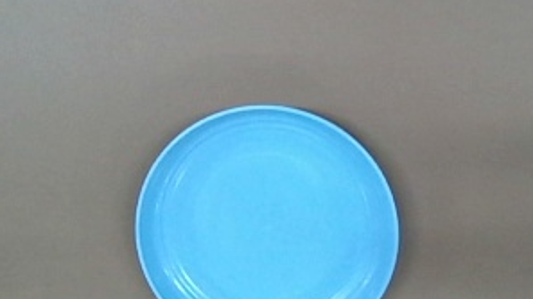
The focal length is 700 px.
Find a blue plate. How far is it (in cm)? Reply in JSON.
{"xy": [266, 212], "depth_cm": 53.9}
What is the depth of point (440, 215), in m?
0.54
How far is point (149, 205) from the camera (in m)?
0.53
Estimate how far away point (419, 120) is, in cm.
52.3
